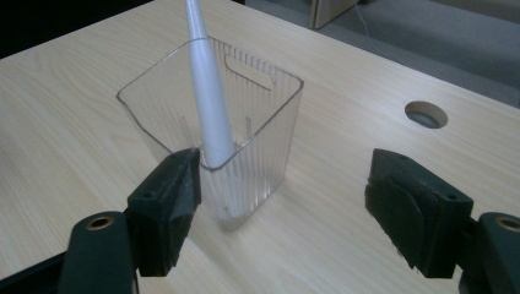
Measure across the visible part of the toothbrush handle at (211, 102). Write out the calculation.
Physical size ~ 2.1 cm
Edges: (198, 104), (225, 100)
Apparent size = sqrt((225 - 198)**2 + (104 - 100)**2) = 27 px
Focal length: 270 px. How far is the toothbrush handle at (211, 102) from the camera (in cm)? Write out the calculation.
Depth = focal length * physical size / apparent size = 270 * 2.1 / 27 = 21.0 cm
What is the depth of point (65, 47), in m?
0.428
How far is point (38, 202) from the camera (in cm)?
25.4
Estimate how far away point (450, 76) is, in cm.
127.4
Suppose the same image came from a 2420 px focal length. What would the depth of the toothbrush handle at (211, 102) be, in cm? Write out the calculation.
Depth = focal length * physical size / apparent size = 2420 * 2.1 / 27 = 188.2 cm
